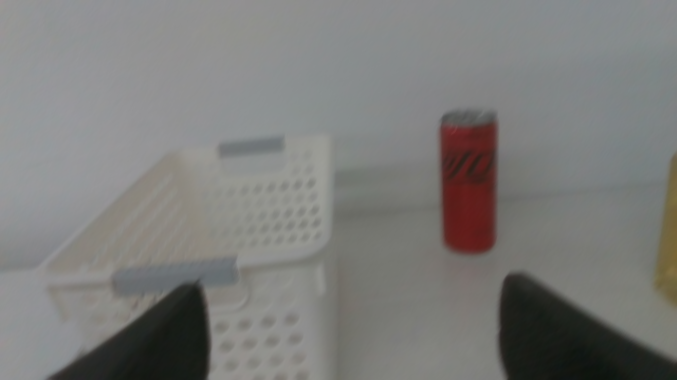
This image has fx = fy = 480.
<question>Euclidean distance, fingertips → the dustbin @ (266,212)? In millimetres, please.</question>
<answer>That's about 435 mm.</answer>
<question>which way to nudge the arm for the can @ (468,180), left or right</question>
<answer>Right for the can @ (468,180).</answer>
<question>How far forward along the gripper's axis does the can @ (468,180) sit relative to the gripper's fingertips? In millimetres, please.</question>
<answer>The can @ (468,180) is 335 mm ahead.</answer>
